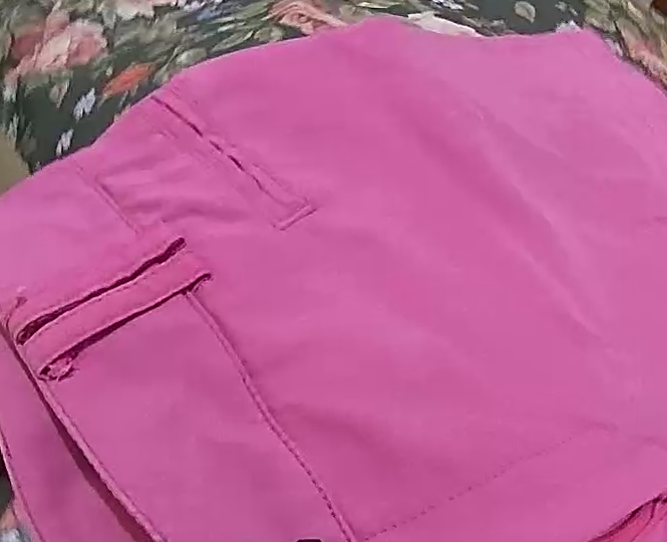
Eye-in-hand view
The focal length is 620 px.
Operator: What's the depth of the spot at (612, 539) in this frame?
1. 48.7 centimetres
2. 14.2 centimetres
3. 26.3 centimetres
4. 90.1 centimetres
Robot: 2.
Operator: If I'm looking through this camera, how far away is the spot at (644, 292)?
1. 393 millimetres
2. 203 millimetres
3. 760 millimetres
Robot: 2.
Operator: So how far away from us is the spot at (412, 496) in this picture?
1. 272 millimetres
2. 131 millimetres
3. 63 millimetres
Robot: 2.
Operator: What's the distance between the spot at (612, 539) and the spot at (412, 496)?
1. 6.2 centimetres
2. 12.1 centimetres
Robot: 1.
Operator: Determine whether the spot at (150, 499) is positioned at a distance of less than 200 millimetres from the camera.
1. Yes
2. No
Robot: 1.
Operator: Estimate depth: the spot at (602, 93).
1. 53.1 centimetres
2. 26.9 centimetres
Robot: 2.
